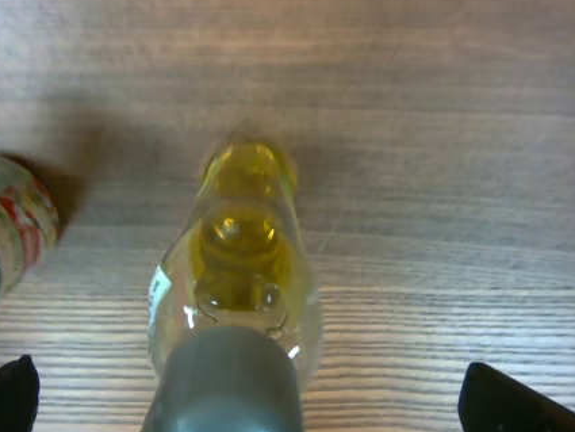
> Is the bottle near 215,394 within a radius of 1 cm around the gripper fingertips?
no
